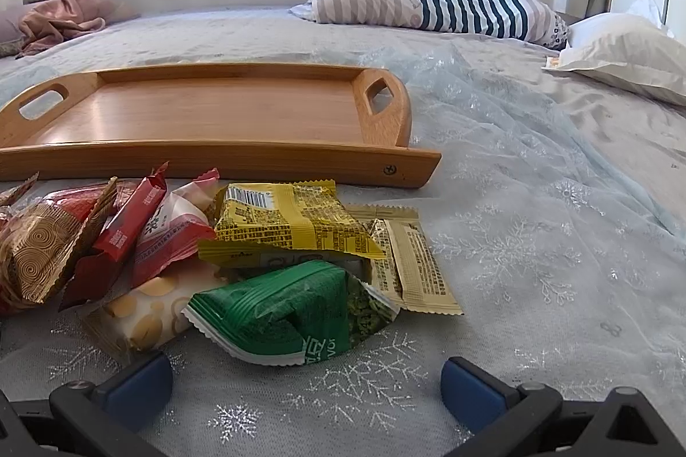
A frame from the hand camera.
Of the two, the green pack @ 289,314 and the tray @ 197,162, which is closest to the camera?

the green pack

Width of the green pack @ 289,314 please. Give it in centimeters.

3.5 centimetres

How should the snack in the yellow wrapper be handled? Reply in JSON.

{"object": "snack in yellow wrapper", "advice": "Grip it gently so the contents aren't crushed and the wrapper doesn't tear."}

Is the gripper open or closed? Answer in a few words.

It is open.

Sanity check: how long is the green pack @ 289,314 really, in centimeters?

5.8 centimetres

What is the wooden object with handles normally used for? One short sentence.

It is used for carrying and serving food or drinks.

